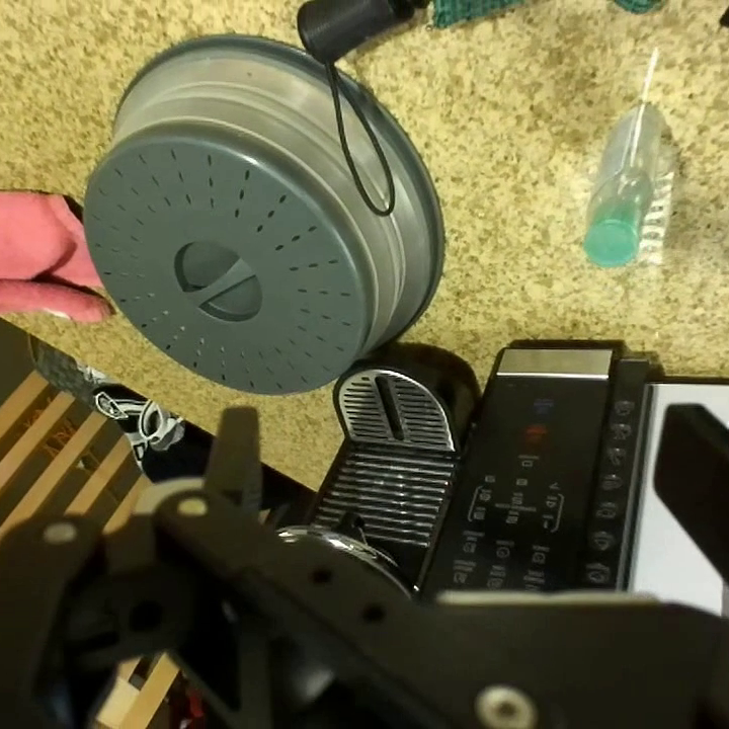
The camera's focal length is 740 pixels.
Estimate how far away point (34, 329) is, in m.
0.78
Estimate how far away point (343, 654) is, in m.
0.08
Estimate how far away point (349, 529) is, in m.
0.49
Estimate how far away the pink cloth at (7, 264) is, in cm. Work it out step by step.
True size ≈ 11.0 cm
Endpoints: (5, 312), (11, 191)
Size in pixels = √((11 - 5)² + (312 - 191)²) = 121 px
Depth = focal length · true size / size in pixels = 740 · 11.0 / 121 = 67.3 cm
